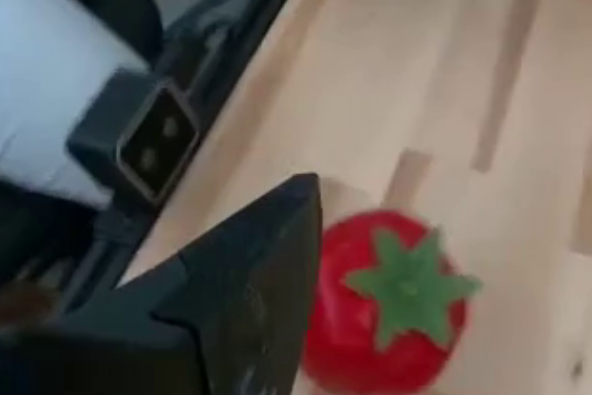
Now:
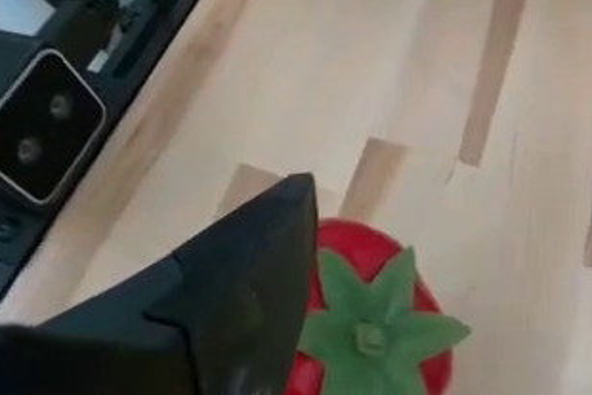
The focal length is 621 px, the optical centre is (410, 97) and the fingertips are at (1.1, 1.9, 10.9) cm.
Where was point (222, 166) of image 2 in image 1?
[287, 172]
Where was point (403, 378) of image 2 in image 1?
[434, 316]
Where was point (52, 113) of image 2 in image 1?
[164, 131]
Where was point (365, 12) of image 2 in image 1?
[398, 49]
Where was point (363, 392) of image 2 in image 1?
[407, 323]
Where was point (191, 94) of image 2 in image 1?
[262, 115]
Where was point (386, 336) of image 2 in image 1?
[420, 290]
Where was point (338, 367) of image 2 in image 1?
[389, 306]
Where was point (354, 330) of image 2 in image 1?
[398, 285]
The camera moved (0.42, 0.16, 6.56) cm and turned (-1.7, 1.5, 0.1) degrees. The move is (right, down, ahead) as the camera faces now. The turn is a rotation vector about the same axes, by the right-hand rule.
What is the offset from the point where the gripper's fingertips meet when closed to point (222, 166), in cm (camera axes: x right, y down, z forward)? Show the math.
In image 1: (287, 172)
Lens distortion: small
With the camera's turn undone = (287, 172) rotated by (1.7, -1.5, -0.1) degrees = (271, 154)
Shift in x = 271 - 222 = 49 px
Pixels from centre = 271 - 410 = -139 px
Depth = (focal length * move right - pixels from centre * move ahead) / shift = (621 * 0.42 - (-139) * 6.56) / 49 = (260.82 - (-911.84)) / 49 = 1172.66 / 49 = 23.9 cm
Right of the camera = (x - centre x) * depth / focal length = (222 - 410) * 23.9 / 621 = -7.2 cm
Down from the camera = (y - centre y) * depth / focal length = (166 - 97) * 23.9 / 621 = 2.7 cm
Offset = (right, down, depth) - fingertips = (-7.2, 2.7, 23.9) - (1.1, 1.9, 10.9) = (-8.3, 0.8, 13.0) cm
Between the fingers? no
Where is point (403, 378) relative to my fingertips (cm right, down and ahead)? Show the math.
In image 1: (434, 316)
Lens distortion: small
With the camera's turn undone = (434, 316) rotated by (1.7, -1.5, -0.1) degrees = (418, 295)
Shift in y = 295 - 378 = -83 px
Pixels from centre = 295 - 97 = 198 px
Depth = (focal length * move down - pixels from centre * move ahead) / shift = (621 * 0.16 - 198 * 6.56) / (-83) = (99.36 - 1298.88) / (-83) = -1199.52 / (-83) = 14.5 cm
Right of the camera = (x - centre x) * depth / focal length = (403 - 410) * 14.5 / 621 = -0.2 cm
Down from the camera = (y - centre y) * depth / focal length = (378 - 97) * 14.5 / 621 = 6.6 cm
Offset = (right, down, depth) - fingertips = (-0.2, 6.6, 14.5) - (1.1, 1.9, 10.9) = (-1.3, 4.7, 3.6) cm
Between the fingers? no
